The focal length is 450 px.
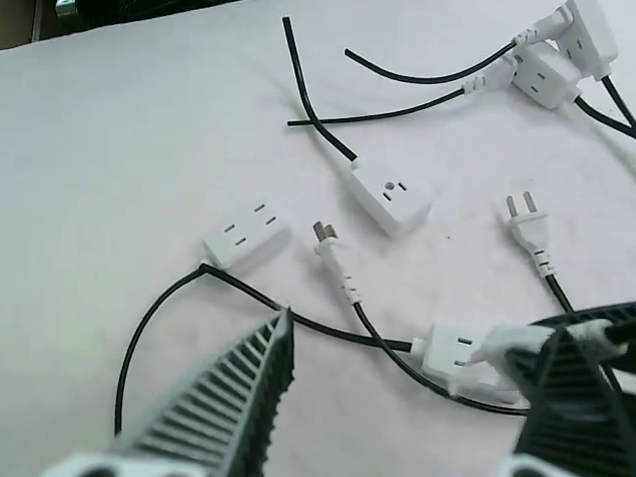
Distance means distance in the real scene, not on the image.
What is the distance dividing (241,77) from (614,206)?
28.0 centimetres

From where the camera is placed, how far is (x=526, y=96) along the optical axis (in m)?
0.33

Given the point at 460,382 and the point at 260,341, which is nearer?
the point at 260,341

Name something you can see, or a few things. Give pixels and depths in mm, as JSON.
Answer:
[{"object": "single white outlet", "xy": [394, 194], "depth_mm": 273}, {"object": "loose two-prong plug", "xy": [326, 237], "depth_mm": 266}, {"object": "white two-slot socket", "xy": [245, 237], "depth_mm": 271}, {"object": "small white socket block", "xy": [456, 347], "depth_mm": 228}]

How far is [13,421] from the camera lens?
24.1 cm

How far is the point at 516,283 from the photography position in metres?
0.26

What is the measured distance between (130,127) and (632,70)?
1.242 feet

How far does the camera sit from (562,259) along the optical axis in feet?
0.88

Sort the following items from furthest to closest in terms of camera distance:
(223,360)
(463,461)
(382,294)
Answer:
(382,294)
(463,461)
(223,360)

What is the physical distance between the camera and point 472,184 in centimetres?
29.7

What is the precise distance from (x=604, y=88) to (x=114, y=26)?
1.327 feet

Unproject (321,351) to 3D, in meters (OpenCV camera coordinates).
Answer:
(0.002, 0.062, 0.250)

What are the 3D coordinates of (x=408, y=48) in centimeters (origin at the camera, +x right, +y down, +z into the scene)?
(7.2, -15.3, 36.5)

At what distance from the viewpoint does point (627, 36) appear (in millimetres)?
354

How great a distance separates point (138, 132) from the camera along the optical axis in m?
0.34

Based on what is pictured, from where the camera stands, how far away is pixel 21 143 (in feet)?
1.12

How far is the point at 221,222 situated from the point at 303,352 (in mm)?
93

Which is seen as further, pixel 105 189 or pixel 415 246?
pixel 105 189
